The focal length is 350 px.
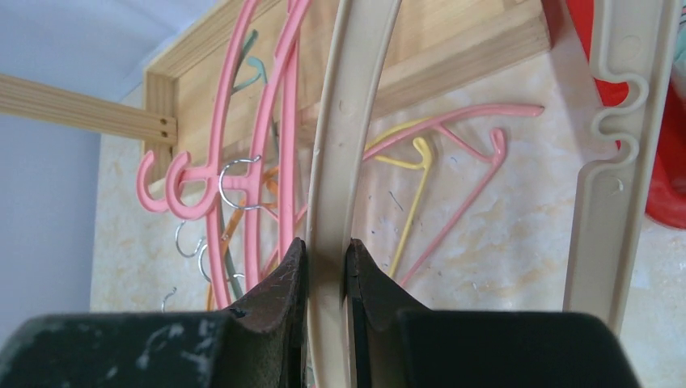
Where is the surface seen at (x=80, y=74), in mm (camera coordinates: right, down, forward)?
(-561, -260, 738)

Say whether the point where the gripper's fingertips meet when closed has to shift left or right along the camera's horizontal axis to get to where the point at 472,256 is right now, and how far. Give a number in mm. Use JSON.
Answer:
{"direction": "right", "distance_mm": 111}

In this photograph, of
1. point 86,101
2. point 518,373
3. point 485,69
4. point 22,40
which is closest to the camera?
point 518,373

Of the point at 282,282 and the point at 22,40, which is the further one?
the point at 22,40

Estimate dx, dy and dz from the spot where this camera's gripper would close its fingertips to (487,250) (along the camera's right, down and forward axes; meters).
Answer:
(0.121, 0.023, 0.134)

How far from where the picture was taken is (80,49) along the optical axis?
0.67 meters

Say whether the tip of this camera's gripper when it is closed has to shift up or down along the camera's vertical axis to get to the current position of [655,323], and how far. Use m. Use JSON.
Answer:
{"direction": "down", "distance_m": 0.060}

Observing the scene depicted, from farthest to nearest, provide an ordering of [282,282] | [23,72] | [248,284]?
[23,72] > [248,284] > [282,282]

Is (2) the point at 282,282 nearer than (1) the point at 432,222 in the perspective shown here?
Yes

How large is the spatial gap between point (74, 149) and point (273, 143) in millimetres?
705

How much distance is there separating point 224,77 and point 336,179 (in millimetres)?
330

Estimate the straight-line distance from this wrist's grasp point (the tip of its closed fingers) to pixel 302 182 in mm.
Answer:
269

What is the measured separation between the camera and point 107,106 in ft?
1.66

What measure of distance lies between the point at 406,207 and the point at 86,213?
0.80 meters

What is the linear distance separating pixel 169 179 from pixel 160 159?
21.6 cm

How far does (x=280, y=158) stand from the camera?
33.4 cm

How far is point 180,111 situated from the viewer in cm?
59.3

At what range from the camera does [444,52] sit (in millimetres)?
271

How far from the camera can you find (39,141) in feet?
2.47

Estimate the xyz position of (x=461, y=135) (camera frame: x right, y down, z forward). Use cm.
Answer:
(10.4, -5.4, 30.7)

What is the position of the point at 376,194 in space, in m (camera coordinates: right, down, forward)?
(0.033, -0.002, 0.351)

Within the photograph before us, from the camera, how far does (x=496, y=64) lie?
0.932 feet

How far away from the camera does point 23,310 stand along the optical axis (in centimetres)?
67.4

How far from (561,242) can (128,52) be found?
0.80m

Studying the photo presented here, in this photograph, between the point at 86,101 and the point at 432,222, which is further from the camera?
the point at 86,101

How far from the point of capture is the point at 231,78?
0.39m

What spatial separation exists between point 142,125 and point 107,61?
28.6 cm
